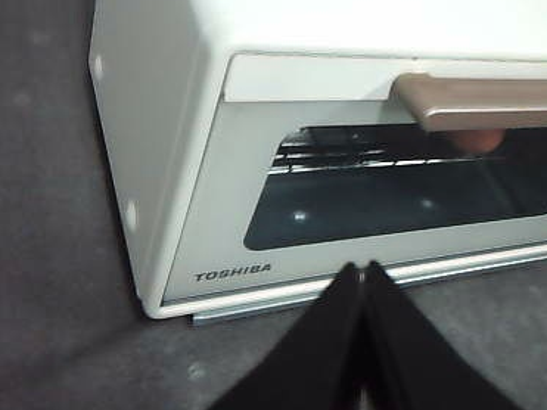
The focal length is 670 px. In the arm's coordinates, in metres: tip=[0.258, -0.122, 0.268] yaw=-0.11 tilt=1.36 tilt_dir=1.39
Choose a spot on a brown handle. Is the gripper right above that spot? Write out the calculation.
Brown handle: at (443, 103)
Spot straight below the gripper: below the image
Error right in the image: about 0.047 m
Error up in the image: about 0.149 m
Image right, in the arm's axes = (cos(yaw), sin(yaw)) = (cos(-0.11), sin(-0.11)) = (0.994, -0.110)
Image up, in the arm's axes = (-sin(yaw), cos(yaw)) = (0.110, 0.994)
Move = error right * image right + error up * image up = 0.047 * (0.994, -0.110) + 0.149 * (0.110, 0.994) = (0.063, 0.143) m
Target = tip + move = (0.258, -0.122) + (0.063, 0.143) = (0.321, 0.021) m
Length of the move = sqrt(0.063^2 + 0.143^2) = 0.156 m
Lined up (within 0.02 m)? 0.156 >= 0.02, so no
